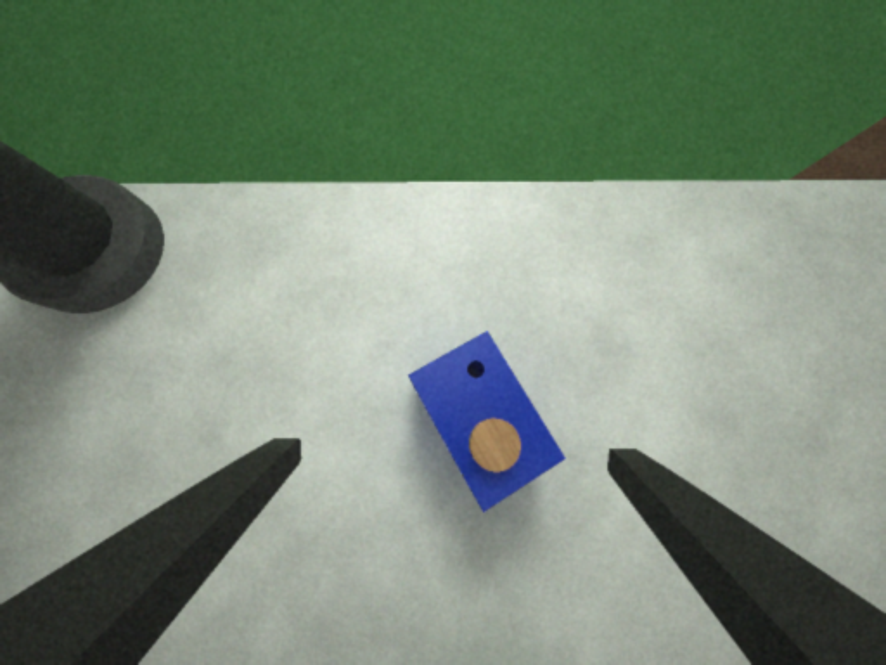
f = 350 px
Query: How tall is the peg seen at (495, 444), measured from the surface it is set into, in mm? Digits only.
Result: 6
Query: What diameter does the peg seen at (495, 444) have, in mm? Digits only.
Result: 23
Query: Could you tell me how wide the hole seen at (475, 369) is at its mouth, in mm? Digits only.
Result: 9
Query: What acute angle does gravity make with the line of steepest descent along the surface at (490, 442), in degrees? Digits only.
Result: 90
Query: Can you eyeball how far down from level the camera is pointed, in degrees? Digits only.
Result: 76
